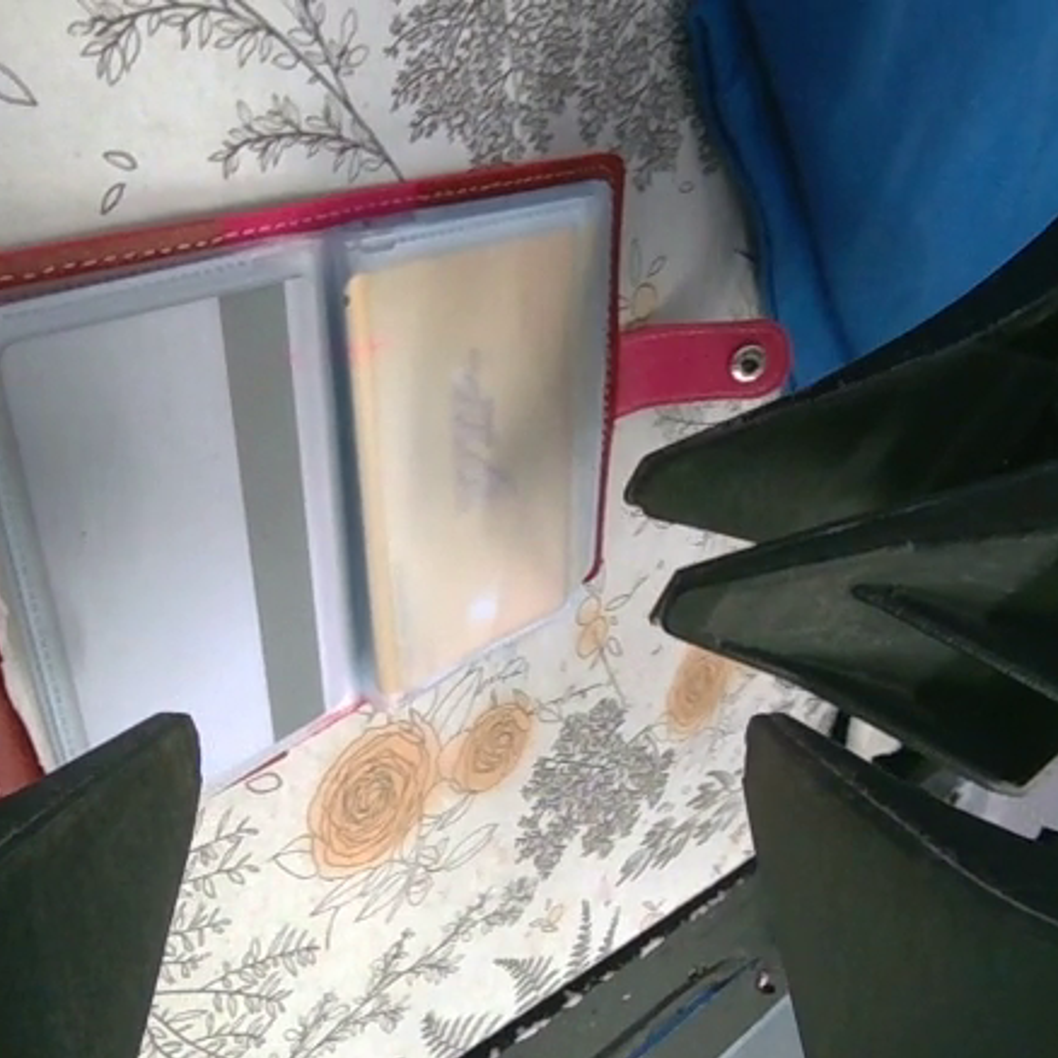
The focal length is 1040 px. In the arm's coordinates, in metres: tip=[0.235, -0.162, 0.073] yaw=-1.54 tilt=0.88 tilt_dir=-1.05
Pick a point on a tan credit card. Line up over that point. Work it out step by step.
Tan credit card: pixel (474, 336)
Going straight down, the gripper lands at: (251, 594)
Gap right in the picture ≈ 0.050 m
Gap up in the picture ≈ 0.036 m
Picture right, in the arm's axes = (cos(yaw), sin(yaw)) = (cos(-1.54), sin(-1.54)) = (0.031, -1.000)
Picture up, in the arm's axes = (-sin(yaw), cos(yaw)) = (1.000, 0.031)
Move = gap right × picture right + gap up × picture up = 0.050 × (0.031, -1.000) + 0.036 × (1.000, 0.031) = (0.038, -0.049) m
New position = tip + move = (0.235, -0.162) + (0.038, -0.049) = (0.273, -0.211) m
Length of the move = √(0.038² + (-0.049)²) = 0.062 m
Lined up before moving (within 0.02 m)? 0.062 ≥ 0.02, so no
